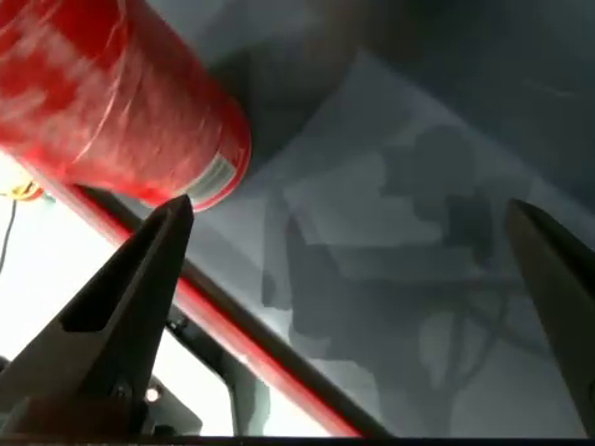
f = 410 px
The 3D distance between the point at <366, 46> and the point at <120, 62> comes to 14.7 cm.
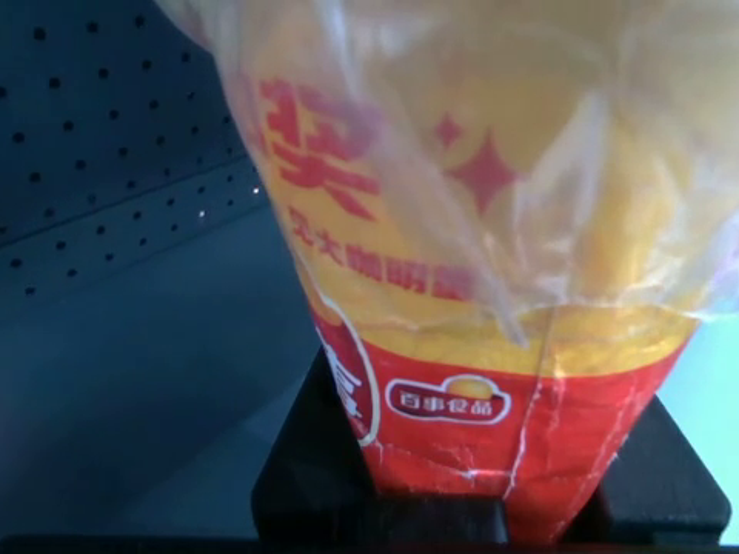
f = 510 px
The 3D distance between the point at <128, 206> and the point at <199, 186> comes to 5.3 cm.
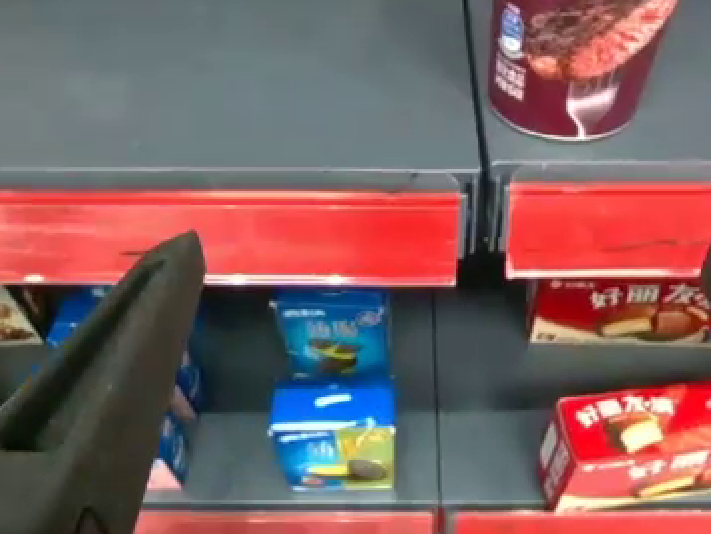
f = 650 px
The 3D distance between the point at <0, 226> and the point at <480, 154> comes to 19.8 cm.
